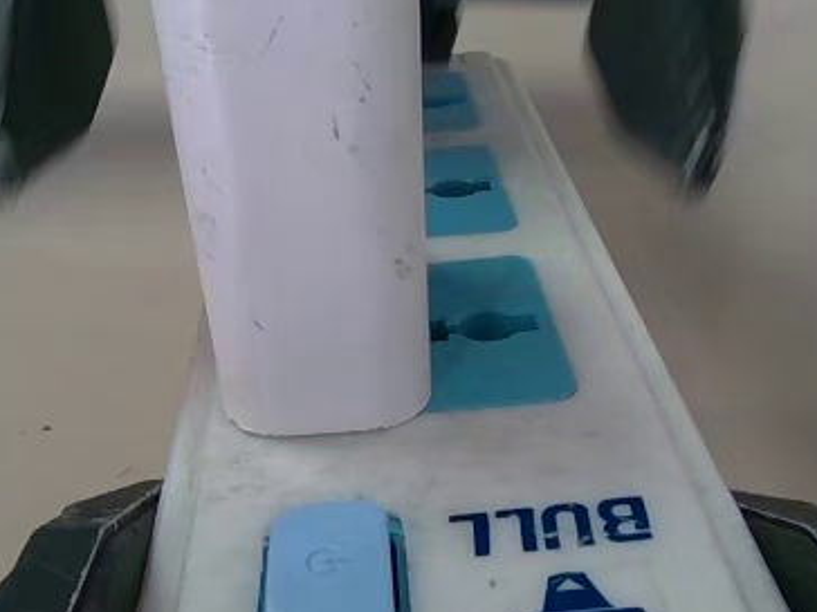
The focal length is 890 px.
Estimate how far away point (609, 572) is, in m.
0.075
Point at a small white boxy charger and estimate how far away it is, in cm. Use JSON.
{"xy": [295, 160], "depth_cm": 7.5}
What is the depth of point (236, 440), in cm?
9.2
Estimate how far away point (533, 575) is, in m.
0.075
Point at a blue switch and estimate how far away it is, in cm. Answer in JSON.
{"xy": [326, 597], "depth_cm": 7.1}
